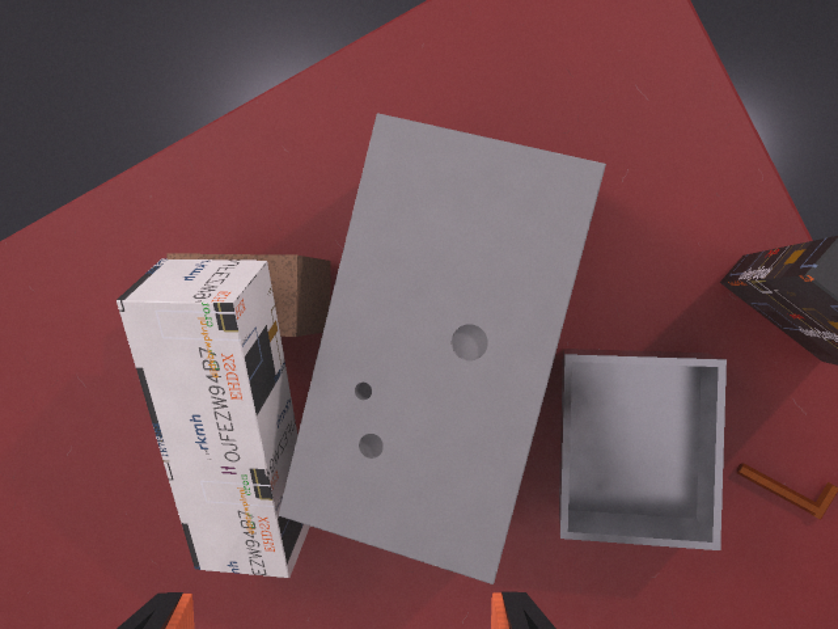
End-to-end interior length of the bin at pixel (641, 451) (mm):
77 mm
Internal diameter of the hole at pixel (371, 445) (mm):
11 mm
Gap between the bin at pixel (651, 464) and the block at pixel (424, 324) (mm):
5 mm
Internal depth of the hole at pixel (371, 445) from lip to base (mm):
5 mm
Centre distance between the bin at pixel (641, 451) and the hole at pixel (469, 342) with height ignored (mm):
88 mm
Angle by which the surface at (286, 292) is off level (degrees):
0 degrees
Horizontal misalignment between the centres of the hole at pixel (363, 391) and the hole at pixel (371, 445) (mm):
23 mm
